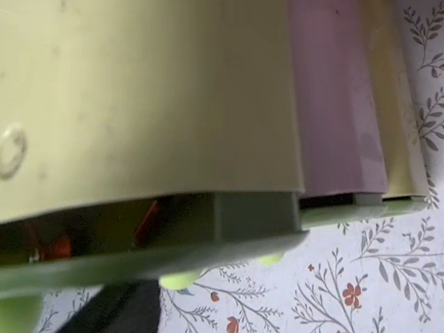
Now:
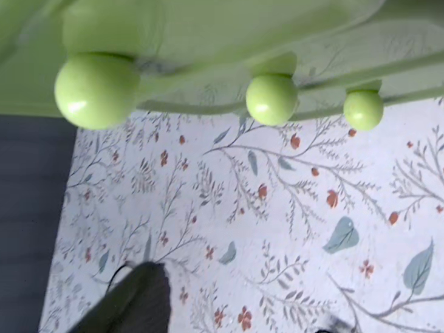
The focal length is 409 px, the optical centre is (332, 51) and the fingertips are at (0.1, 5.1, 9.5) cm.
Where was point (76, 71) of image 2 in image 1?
out of view
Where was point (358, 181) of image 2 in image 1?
[260, 307]
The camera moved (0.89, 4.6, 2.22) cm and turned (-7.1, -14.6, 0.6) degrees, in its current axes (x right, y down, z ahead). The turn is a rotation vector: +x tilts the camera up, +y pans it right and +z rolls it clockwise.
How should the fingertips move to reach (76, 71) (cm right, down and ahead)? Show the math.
In image 1: out of view, so can't triangulate
Depth ≈ 12.0 cm
Right of the camera = (x - centre x) × depth / focal length = (76 - 332) × 12.0 / 409 = -7.5 cm
Down from the camera = (y - centre y) × depth / focal length = (71 - 51) × 12.0 / 409 = 0.6 cm
From the fingertips = (right, down, depth) - fingertips = (-7.5, 0.6, 12.0) - (0.1, 5.1, 9.5) = (-7.6, -4.5, 2.5) cm
Between the fingers? no
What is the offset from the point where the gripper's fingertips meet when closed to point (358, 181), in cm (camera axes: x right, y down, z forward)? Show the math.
In image 1: (260, 307)
Lens distortion: small, but non-square pixels can throw off triangulation
Depth ≈ 29.1 cm
Right of the camera ≈ 1.9 cm
Down from the camera ≈ 8.7 cm
From the fingertips = (right, down, depth) - fingertips = (1.9, 8.7, 29.1) - (0.1, 5.1, 9.5) = (1.8, 3.6, 19.6) cm
Between the fingers? no
